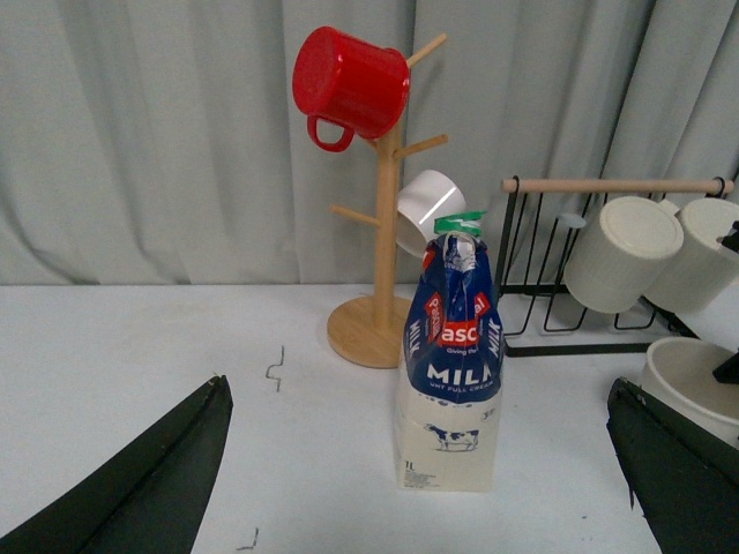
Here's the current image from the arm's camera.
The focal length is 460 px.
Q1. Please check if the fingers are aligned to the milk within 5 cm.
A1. no

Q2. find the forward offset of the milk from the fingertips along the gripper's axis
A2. about 13.9 cm

